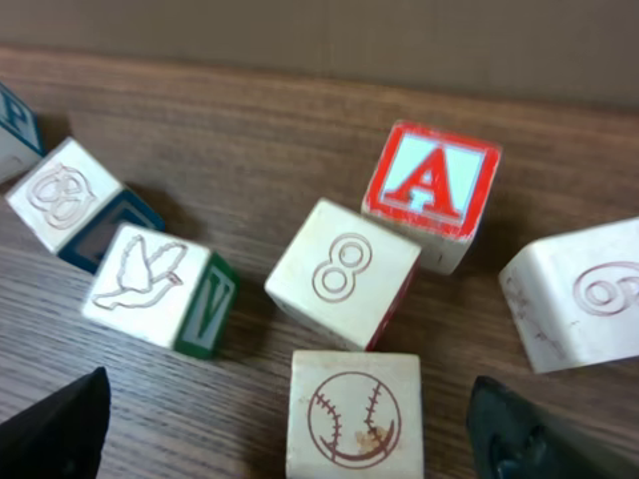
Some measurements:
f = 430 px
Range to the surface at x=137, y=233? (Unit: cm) roughly 12 cm
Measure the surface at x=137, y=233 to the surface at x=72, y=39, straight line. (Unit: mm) roughly 125 mm
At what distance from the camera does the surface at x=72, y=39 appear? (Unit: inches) roughly 7 in
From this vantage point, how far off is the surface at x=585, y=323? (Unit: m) roughly 0.10 m
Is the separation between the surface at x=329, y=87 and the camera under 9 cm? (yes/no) no
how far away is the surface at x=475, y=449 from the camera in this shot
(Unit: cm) roughly 9 cm
